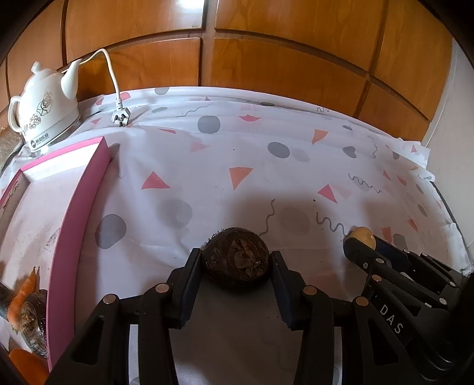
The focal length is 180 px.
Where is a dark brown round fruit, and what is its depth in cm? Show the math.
Location: (236, 256)
Opposite edges: (219, 231), (253, 287)
Apparent size = √((253 - 219)² + (287 - 231)²) = 66 px
Physical size ≈ 4.1 cm
Depth = focal length × physical size / apparent size = 180 × 4.1 / 66 = 11.2 cm
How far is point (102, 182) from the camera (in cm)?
14.8
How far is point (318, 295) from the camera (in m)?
0.071
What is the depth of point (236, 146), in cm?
21.4
